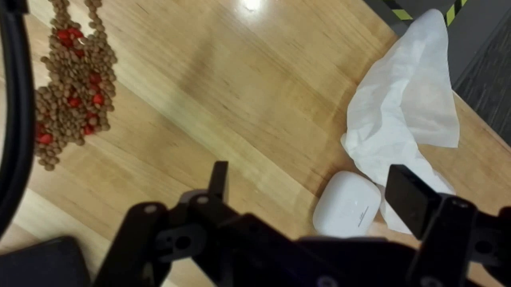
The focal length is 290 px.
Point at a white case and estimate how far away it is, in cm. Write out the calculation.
Pixel: (345, 207)
Edges: (321, 195), (372, 222)
Apparent size = sqrt((372 - 321)**2 + (222 - 195)**2) = 58 px
Physical size ~ 4.8 cm
Distance from the camera = focal length * physical size / apparent size = 290 * 4.8 / 58 = 24.0 cm
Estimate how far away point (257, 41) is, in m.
0.258
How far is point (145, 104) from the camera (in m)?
0.239
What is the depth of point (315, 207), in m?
0.274
